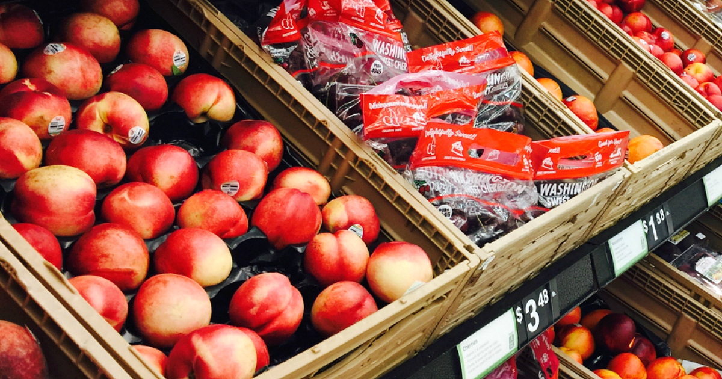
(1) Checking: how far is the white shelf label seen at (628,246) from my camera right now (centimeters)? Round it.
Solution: Somewhere near 145cm.
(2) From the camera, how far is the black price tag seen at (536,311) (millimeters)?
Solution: Depth: 1265mm.
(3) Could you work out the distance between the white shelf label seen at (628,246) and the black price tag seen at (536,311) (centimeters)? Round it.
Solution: I get 26cm.
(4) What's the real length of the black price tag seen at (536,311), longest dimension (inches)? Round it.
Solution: Approximately 4in.
